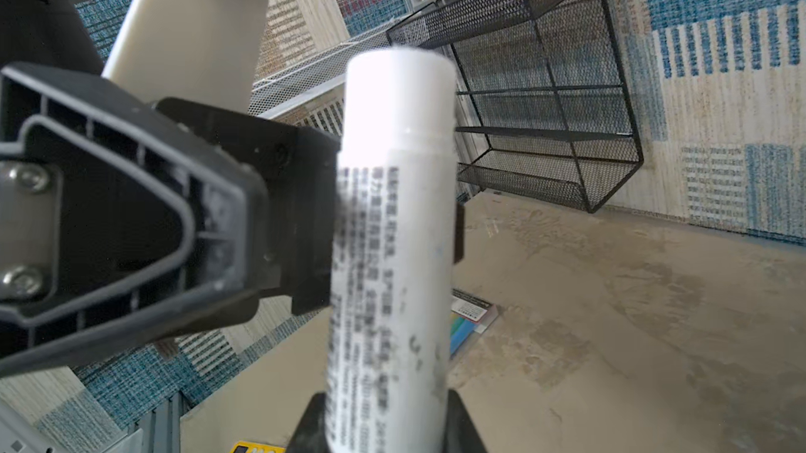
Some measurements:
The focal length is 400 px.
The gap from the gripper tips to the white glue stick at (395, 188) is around 5.7 centimeters.
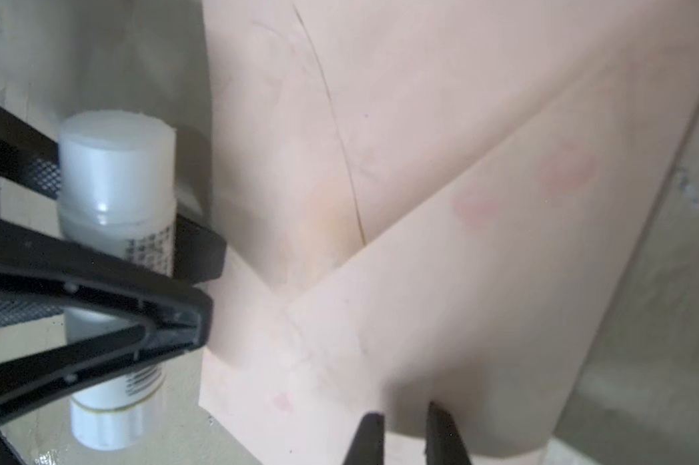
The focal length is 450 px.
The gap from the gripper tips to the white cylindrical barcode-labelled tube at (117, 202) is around 8.1 centimeters.
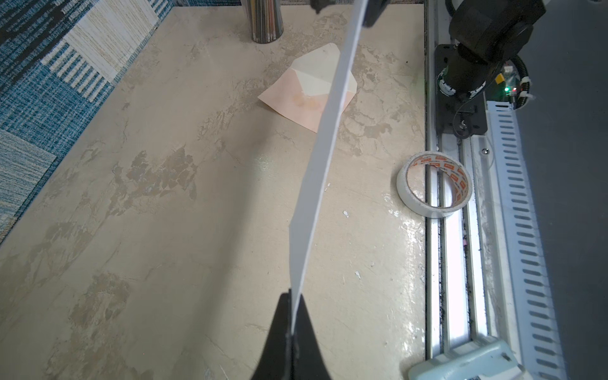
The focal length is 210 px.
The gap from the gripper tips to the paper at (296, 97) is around 39.8 centimeters.
